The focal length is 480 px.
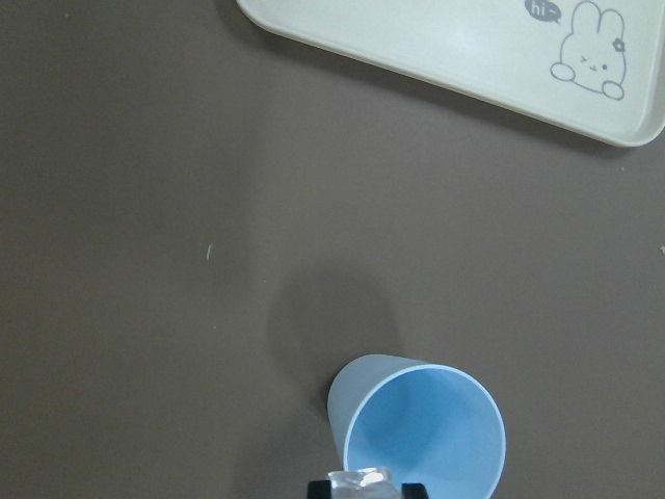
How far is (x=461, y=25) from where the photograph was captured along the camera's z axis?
11.65 inches

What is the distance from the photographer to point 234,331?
0.836 feet

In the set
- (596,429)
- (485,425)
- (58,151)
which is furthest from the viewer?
(596,429)

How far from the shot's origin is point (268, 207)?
0.861ft

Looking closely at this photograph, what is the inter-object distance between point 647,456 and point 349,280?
9.25 inches

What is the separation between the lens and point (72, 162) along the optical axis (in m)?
0.240

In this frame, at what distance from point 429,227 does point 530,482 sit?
16.8 cm

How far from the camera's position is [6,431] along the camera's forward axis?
0.227 m

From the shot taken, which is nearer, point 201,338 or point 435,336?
point 201,338

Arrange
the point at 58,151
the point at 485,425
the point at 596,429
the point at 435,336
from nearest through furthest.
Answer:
the point at 485,425 < the point at 58,151 < the point at 435,336 < the point at 596,429

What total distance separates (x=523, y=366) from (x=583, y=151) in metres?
0.145

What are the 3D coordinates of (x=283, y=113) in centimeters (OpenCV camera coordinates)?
(-2.8, -7.7, 26.7)

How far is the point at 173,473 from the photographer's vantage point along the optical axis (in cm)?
24.4

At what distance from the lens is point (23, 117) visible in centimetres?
23.5

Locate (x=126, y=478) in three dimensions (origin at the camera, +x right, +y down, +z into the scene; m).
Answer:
(-0.102, 0.112, 0.239)

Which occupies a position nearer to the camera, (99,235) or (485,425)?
(485,425)

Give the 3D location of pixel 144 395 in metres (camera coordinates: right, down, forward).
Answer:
(-0.094, 0.072, 0.243)

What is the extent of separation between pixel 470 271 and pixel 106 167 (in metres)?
0.209

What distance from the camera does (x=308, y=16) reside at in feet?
0.887

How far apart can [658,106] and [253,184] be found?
283mm

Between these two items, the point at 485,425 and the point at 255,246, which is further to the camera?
the point at 255,246

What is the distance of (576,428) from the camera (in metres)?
0.303

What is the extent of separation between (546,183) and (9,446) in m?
0.328
